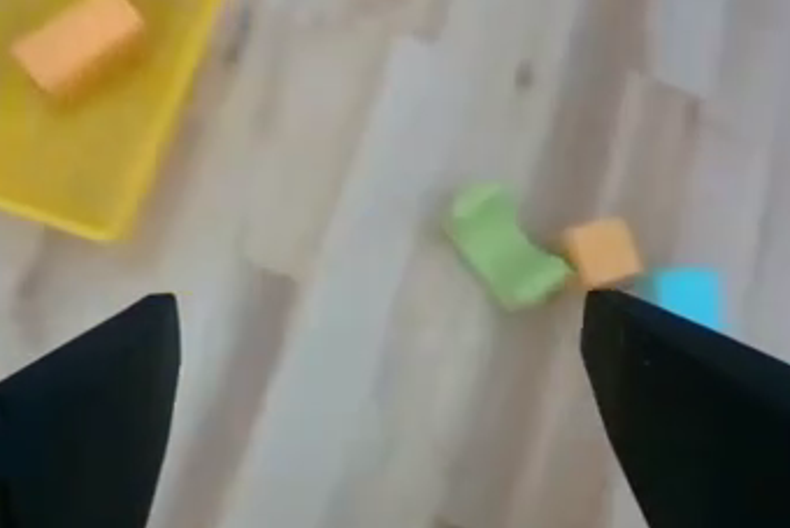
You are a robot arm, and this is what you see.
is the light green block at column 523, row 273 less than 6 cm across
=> yep
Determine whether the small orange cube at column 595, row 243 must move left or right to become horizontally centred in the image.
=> left
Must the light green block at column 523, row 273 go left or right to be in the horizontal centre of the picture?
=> left
